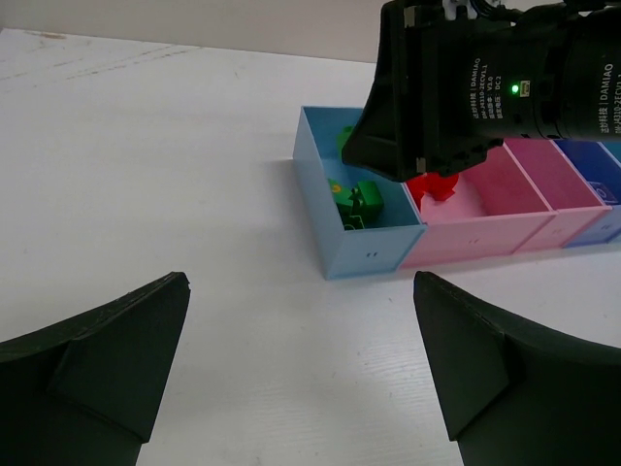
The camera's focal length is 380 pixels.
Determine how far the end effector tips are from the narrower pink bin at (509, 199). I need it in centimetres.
Something like 35.0 cm.
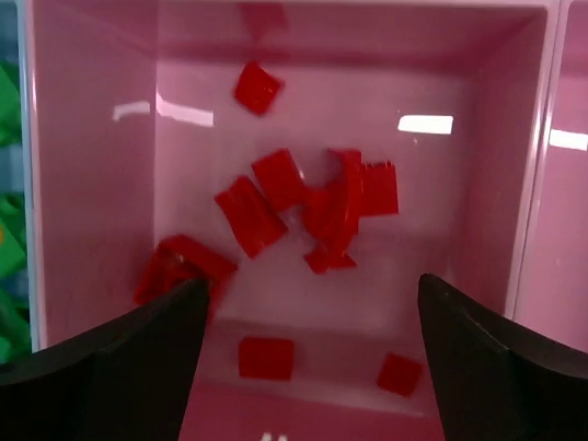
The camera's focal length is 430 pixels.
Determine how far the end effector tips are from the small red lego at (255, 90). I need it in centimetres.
Something like 9.1 cm.
